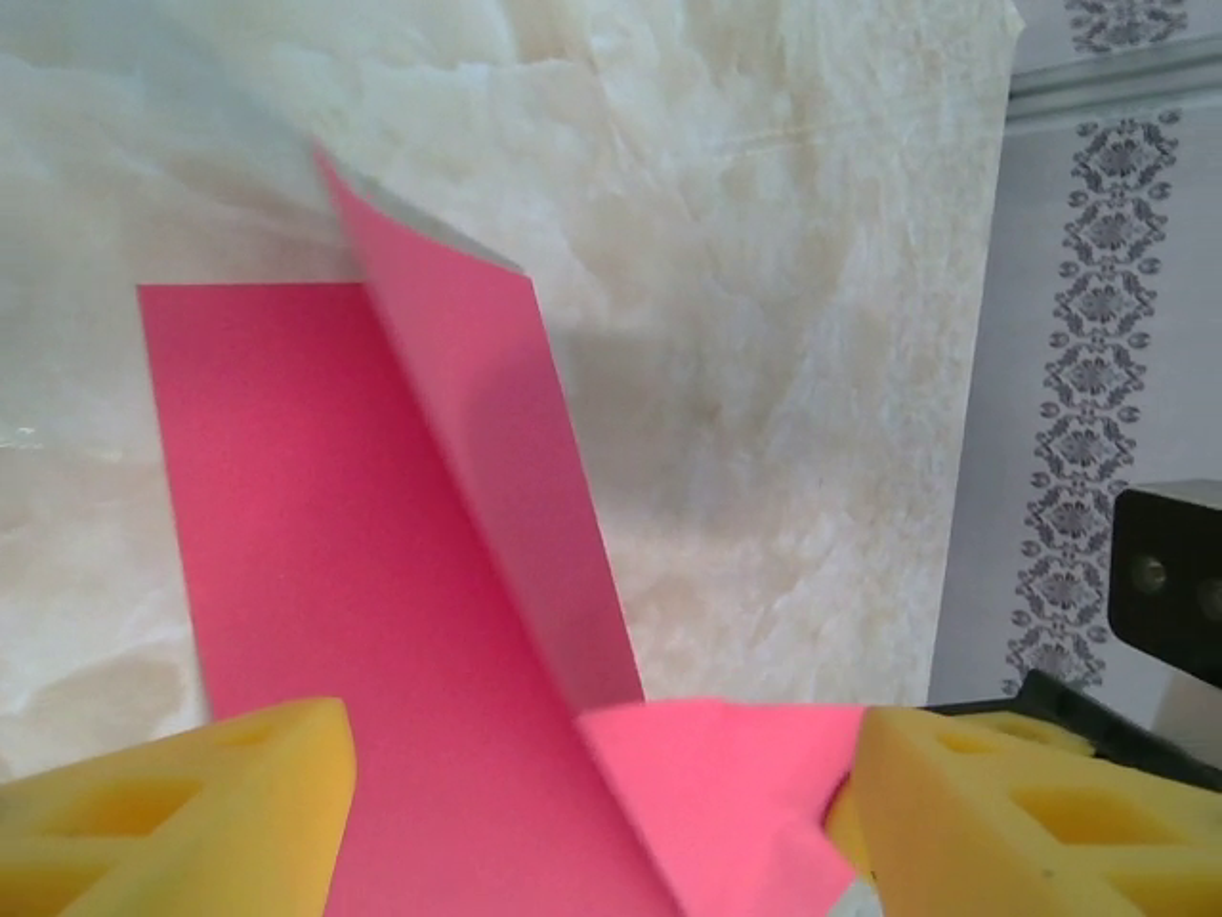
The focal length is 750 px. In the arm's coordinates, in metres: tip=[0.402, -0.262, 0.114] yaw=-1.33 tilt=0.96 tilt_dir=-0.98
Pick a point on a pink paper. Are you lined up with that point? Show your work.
Pink paper: pixel (340, 577)
Going straight down, the gripper lands at: (226, 586)
Offset right in the picture: about 0.026 m
Offset up in the picture: about -0.004 m
Picture right, in the arm's axes = (cos(yaw), sin(yaw)) = (cos(-1.33), sin(-1.33)) = (0.238, -0.971)
Picture up, in the arm's axes = (-sin(yaw), cos(yaw)) = (0.971, 0.238)
Move = offset right * picture right + offset up * picture up = 0.026 * (0.238, -0.971) + (-0.004) * (0.971, 0.238) = (0.002, -0.026) m
New position = tip + move = (0.402, -0.262) + (0.002, -0.026) = (0.404, -0.288) m
Length of the move = sqrt(0.002^2 + (-0.026)^2) = 0.026 m
Lined up (within 0.02 m)? 0.026 >= 0.02, so no
